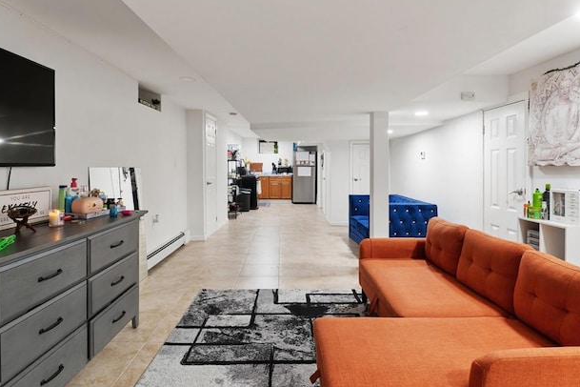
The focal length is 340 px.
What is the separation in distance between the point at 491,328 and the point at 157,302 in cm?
283

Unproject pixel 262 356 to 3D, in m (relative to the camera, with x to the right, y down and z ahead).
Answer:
(-0.19, 1.10, 2.31)

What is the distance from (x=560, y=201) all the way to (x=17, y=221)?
4282mm

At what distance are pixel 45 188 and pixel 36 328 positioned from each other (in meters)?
1.13

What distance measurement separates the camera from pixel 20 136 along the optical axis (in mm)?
2212

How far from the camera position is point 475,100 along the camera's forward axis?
158 inches

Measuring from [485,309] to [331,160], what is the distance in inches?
240

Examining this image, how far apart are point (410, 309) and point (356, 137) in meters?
5.59

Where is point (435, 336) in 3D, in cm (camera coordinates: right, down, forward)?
(72, 71, 169)

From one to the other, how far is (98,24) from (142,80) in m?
1.61

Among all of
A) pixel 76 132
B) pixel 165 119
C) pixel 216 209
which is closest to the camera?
pixel 76 132

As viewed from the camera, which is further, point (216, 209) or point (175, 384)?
point (216, 209)

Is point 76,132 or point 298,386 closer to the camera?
point 298,386

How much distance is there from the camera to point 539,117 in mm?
3485

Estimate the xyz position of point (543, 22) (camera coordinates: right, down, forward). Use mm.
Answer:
(1273, -859, 1715)

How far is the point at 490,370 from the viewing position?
3.90 feet

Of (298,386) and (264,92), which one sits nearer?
(298,386)

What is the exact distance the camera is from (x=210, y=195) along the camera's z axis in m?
6.81

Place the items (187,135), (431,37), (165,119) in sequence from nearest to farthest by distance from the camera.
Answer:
1. (431,37)
2. (165,119)
3. (187,135)

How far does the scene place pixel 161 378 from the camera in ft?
6.81

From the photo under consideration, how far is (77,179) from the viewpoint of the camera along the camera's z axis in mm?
3009

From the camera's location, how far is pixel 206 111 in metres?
6.19

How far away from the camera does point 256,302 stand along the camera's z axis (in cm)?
328
